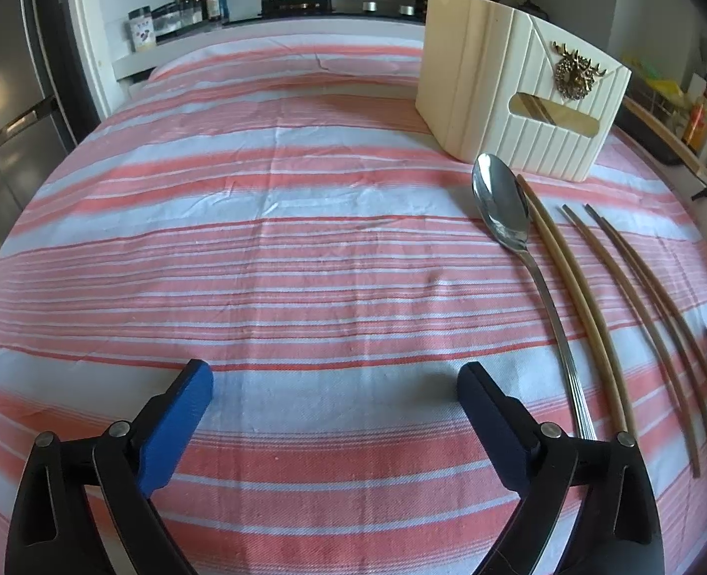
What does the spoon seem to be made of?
It seems to be made of shiny metal.

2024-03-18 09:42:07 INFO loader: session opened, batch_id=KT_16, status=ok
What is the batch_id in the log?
The batch_id is KT_16.

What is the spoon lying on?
The spoon is lying on a striped cloth.

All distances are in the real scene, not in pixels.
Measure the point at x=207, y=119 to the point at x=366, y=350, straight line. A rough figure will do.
About 26 cm.

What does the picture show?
A two-jawed gripper is over a table with a red, pink and white striped cloth, where a spoon and some chopsticks lie near a cream-colored holder.

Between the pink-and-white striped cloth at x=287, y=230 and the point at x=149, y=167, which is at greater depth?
The point at x=149, y=167.

